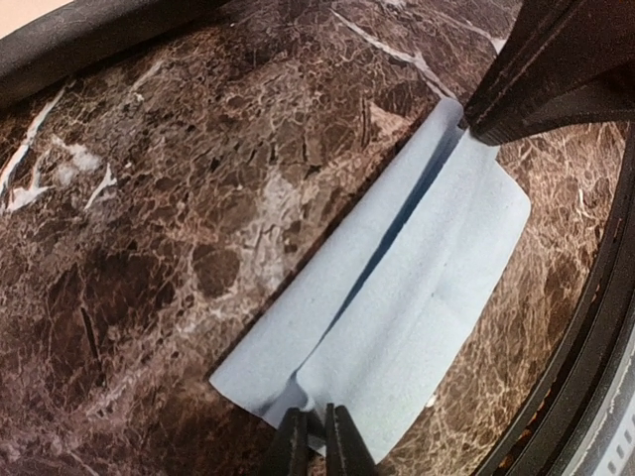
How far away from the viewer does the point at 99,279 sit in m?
approximately 0.098 metres
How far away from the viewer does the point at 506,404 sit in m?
approximately 0.112 metres
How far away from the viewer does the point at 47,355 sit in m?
approximately 0.089 metres
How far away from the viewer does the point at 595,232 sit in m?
approximately 0.138 metres
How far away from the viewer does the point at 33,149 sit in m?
approximately 0.101 metres
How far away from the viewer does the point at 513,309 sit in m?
approximately 0.120 metres
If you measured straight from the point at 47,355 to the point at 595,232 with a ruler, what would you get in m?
approximately 0.253 metres
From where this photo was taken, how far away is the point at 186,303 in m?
approximately 0.102 metres
